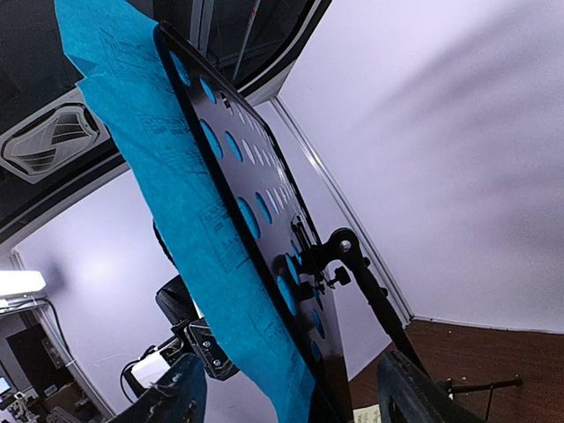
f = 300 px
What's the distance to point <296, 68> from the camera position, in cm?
85.4
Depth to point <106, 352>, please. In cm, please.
70.0
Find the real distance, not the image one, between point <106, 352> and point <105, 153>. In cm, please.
264.9
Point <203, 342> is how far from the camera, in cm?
27.9
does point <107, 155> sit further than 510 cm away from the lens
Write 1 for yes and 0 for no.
0
